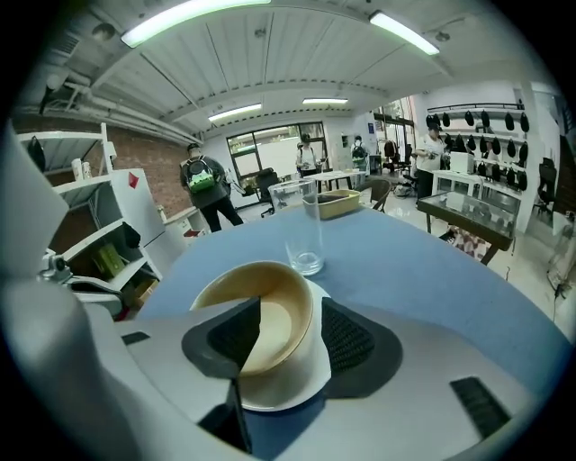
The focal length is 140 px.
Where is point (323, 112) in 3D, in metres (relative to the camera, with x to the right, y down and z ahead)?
(1.179, -4.202, 3.823)

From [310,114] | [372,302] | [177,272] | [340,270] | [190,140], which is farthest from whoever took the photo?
[310,114]

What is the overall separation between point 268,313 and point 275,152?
5156 mm

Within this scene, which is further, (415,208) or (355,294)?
(415,208)

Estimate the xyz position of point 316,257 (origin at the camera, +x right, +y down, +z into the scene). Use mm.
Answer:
(39, 38, 195)

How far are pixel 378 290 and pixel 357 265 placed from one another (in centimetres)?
5.6

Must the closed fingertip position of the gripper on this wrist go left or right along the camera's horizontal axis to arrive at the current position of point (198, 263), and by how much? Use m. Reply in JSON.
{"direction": "left", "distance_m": 0.231}

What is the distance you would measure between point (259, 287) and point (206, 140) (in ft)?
16.81

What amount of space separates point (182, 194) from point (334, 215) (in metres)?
3.68

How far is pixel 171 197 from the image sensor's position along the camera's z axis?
2303 mm

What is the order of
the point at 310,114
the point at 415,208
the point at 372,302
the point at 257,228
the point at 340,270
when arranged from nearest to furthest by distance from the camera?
the point at 372,302
the point at 340,270
the point at 257,228
the point at 415,208
the point at 310,114

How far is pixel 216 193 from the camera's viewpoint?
154.3 cm

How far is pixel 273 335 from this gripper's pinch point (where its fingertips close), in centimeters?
6.7

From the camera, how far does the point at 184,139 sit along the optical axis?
2498 millimetres

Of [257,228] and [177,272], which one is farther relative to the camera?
[257,228]

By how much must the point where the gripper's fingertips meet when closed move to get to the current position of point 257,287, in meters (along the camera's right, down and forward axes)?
(-0.039, 0.027, 0.076)

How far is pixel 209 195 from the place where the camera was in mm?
1512

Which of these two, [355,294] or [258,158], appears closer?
[355,294]

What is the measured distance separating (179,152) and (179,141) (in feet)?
0.94

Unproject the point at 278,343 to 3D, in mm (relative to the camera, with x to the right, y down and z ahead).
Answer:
(-12, 118, 119)

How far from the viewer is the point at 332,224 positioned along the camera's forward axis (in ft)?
1.13

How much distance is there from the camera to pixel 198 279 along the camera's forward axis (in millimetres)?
250

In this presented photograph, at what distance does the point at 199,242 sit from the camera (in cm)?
43.8

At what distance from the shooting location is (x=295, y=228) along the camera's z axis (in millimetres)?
179

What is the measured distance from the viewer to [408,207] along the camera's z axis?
2218 millimetres

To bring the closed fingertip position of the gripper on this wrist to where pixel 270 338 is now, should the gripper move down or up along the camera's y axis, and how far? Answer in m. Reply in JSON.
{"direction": "down", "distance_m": 0.064}

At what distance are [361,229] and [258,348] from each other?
30.2 cm
